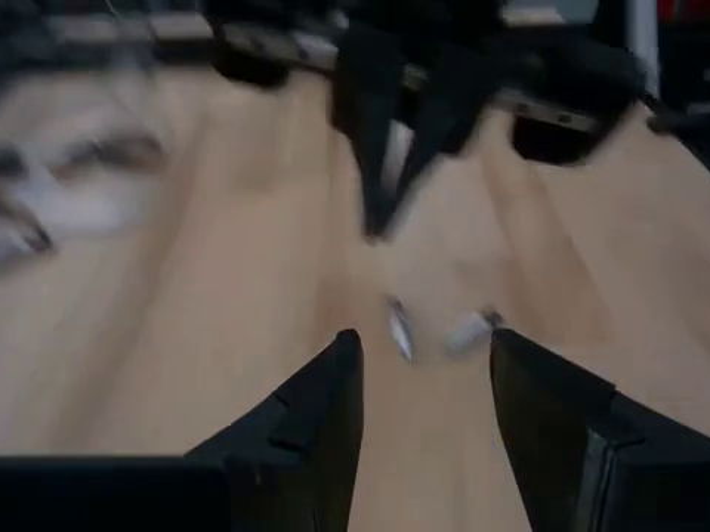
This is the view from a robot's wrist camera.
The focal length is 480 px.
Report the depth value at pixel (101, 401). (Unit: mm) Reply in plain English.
Approximately 271 mm.
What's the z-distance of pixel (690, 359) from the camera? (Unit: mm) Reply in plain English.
I'd estimate 271 mm.
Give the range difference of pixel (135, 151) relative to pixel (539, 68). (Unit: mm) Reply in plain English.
Around 247 mm, I think.
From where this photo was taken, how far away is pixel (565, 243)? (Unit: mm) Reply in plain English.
The camera is 347 mm from pixel (565, 243).
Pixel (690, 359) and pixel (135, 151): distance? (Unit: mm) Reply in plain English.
~467 mm
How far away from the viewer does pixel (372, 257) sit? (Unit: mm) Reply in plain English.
Depth: 346 mm.
